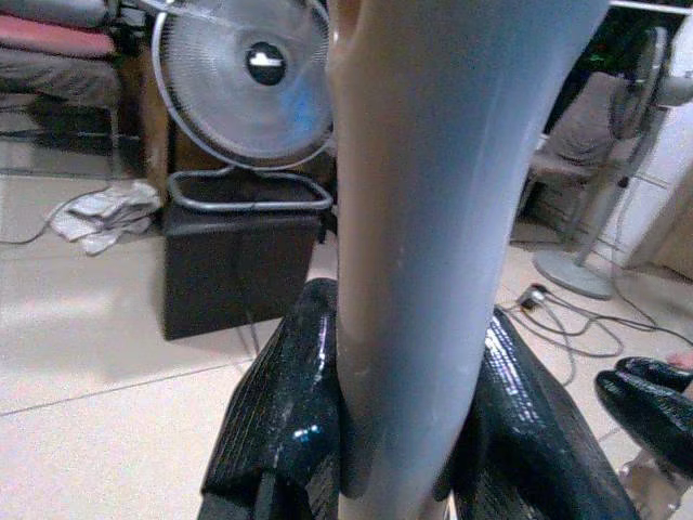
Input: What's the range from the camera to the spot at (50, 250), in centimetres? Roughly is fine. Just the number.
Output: 114
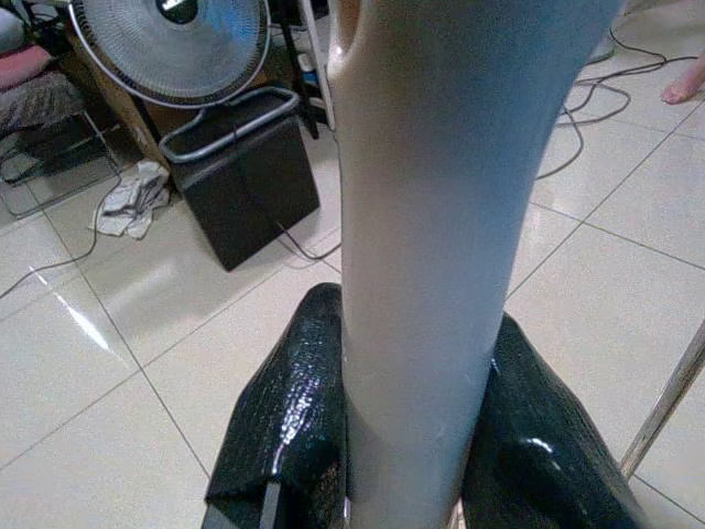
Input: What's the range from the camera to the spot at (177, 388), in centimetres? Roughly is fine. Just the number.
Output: 98
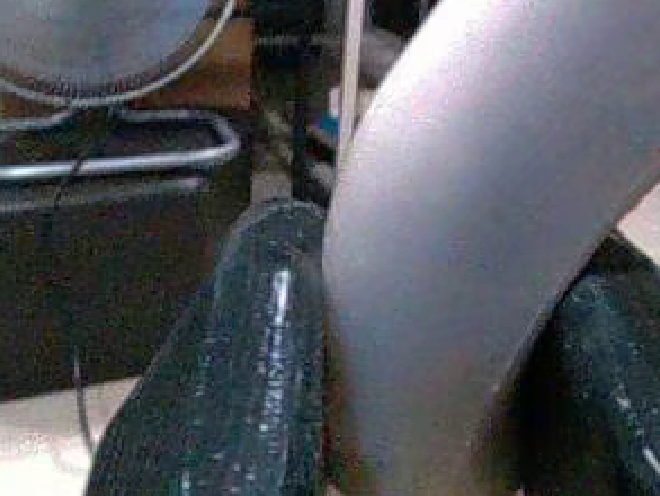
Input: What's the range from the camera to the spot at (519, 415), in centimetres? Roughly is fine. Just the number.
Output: 8
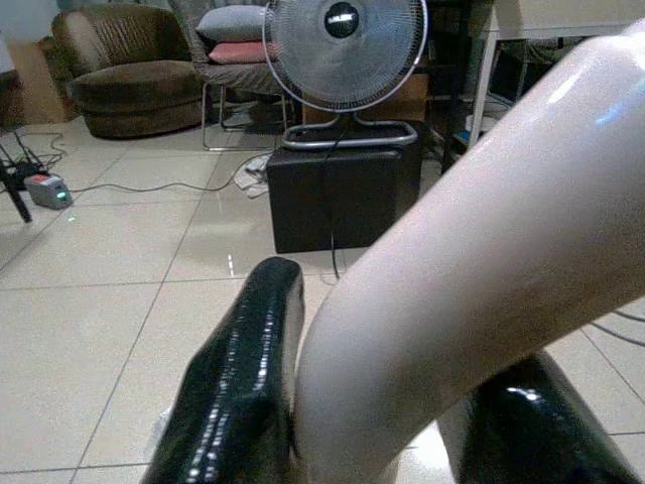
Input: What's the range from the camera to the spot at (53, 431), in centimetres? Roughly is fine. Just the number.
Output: 77
